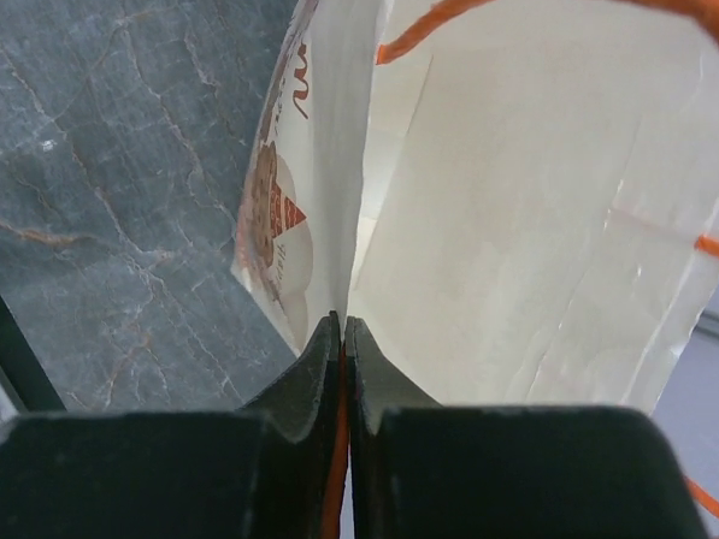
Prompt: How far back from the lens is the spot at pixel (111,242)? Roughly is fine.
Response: 347 mm.

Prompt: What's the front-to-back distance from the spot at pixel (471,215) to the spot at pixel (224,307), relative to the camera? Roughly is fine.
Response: 98 mm.

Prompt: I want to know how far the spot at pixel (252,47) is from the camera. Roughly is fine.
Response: 355 mm.

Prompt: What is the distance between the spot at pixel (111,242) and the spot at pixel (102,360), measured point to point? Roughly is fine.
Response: 99 mm.

